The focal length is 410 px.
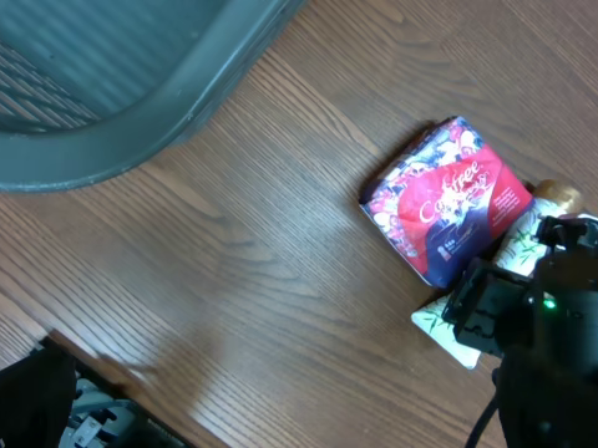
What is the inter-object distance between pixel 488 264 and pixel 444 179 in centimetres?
8.9

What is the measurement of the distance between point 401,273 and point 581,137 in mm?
261

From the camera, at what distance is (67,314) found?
1.274 ft

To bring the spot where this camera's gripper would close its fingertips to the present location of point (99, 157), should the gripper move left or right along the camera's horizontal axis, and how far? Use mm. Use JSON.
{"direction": "left", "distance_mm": 83}

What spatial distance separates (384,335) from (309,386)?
9.7 cm

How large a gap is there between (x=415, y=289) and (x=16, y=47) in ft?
1.54

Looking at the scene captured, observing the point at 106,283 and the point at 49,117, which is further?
the point at 106,283

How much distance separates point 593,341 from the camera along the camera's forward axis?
0.686ft

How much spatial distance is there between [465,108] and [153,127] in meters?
0.37

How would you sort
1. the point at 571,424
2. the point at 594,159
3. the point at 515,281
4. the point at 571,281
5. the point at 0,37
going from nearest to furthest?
1. the point at 571,424
2. the point at 571,281
3. the point at 515,281
4. the point at 0,37
5. the point at 594,159

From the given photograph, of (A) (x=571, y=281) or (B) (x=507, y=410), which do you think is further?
(A) (x=571, y=281)

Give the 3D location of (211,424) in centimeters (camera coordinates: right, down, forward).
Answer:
(-9.2, 21.0, 41.6)

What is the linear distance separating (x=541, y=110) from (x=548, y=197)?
0.342 feet

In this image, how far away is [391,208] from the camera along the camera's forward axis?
37.7 centimetres

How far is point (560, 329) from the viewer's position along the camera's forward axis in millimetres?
219

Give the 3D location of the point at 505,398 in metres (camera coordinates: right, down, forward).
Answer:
(0.047, 0.040, 0.093)

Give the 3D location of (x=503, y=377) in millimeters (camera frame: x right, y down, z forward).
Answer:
(47, 35, 94)

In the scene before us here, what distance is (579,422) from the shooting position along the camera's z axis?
0.07m

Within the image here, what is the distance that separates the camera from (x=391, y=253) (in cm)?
44.1

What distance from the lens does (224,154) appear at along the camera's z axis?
0.41 meters

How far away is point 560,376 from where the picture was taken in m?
0.08

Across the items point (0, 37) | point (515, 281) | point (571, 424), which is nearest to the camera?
point (571, 424)

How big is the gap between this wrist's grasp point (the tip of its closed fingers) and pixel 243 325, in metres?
0.34

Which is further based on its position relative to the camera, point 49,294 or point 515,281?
point 49,294

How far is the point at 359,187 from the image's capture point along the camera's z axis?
1.415 feet

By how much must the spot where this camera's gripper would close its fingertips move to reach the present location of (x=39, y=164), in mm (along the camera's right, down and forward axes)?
(-108, -60, 76)

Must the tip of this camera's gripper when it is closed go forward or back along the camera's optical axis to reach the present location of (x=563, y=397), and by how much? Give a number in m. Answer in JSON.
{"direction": "back", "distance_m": 0.021}
